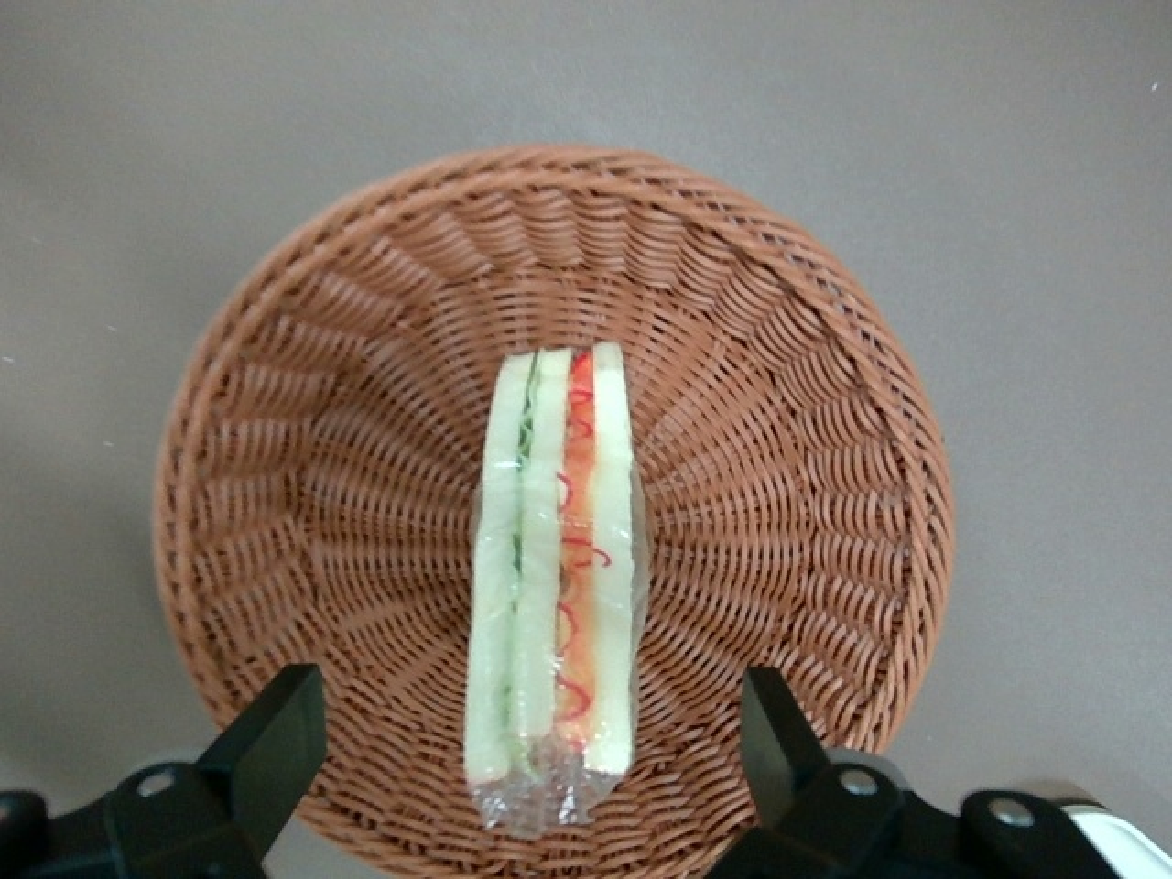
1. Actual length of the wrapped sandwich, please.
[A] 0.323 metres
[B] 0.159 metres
[B] 0.159 metres
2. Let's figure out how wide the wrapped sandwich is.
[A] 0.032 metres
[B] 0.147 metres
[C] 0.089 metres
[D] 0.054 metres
[D] 0.054 metres
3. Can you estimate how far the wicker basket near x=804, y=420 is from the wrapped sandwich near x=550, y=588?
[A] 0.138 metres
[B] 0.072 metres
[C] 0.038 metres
[A] 0.138 metres
